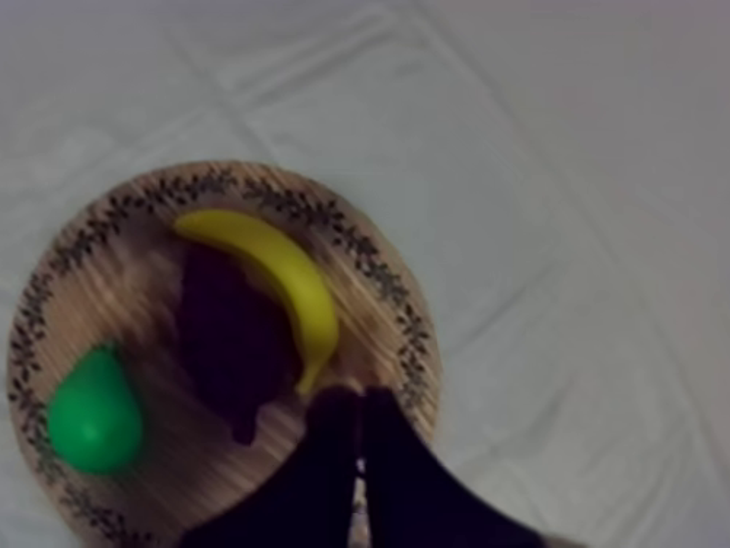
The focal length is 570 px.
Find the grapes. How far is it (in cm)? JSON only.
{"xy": [229, 343], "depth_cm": 33.2}
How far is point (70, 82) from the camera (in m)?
0.376
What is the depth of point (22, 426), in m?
0.318
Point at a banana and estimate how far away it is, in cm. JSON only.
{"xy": [276, 280], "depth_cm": 36.2}
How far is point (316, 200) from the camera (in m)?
0.407
